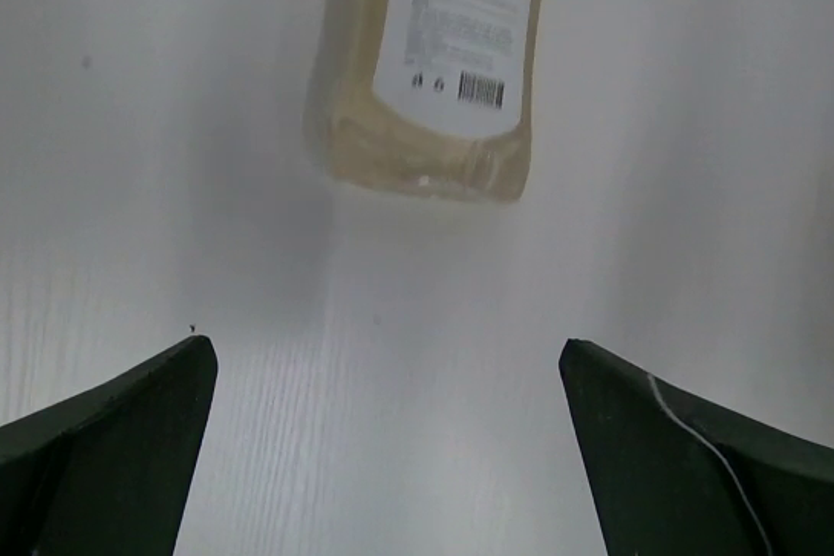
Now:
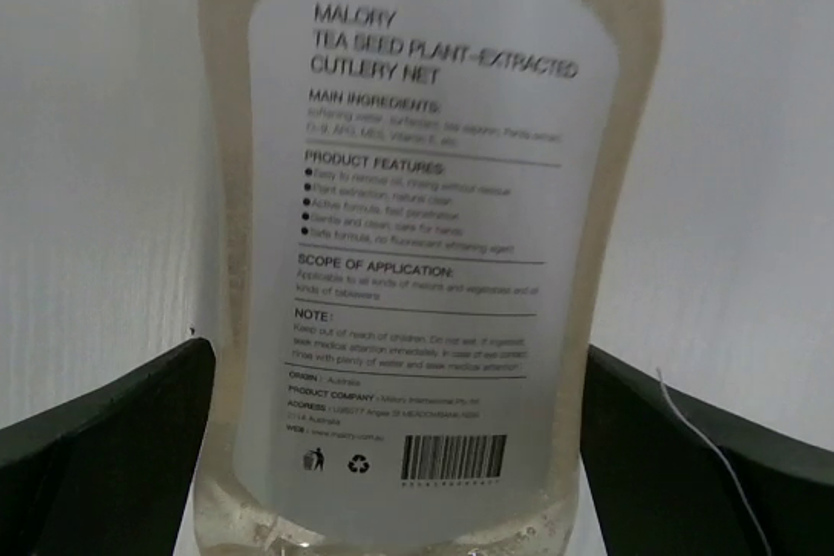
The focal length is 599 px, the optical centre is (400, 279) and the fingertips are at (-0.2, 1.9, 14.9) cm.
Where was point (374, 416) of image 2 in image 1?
[447, 58]
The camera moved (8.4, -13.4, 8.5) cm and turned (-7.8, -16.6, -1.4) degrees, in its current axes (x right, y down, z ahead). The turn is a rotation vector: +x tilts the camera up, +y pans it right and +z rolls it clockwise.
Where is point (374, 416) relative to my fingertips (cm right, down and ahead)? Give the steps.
Match in image 1: (447, 58)
Lens distortion: small
With the camera's turn undone = (447, 58) rotated by (7.8, 16.6, 1.4) degrees = (648, -58)
Shift in y = -58 − 416 = -474 px
Pixels from centre = -58 − 279 = -337 px
Depth = (focal length × move down − pixels from centre × move ahead) / shift = (599 × (-13.4) − (-337) × 8.5) / (-474) = (-8026.6 − (-2864.5)) / (-474) = -5162.1 / (-474) = 10.9 cm
Right of the camera = (x − centre x) × depth / focal length = (374 − 400) × 10.9 / 599 = -0.5 cm
Down from the camera = (y − centre y) × depth / focal length = (416 − 279) × 10.9 / 599 = 2.5 cm
Offset = (right, down, depth) − fingertips = (-0.5, 2.5, 10.9) − (-0.2, 1.9, 14.9) = (-0.3, 0.6, -4.0) cm
Between the fingers? no
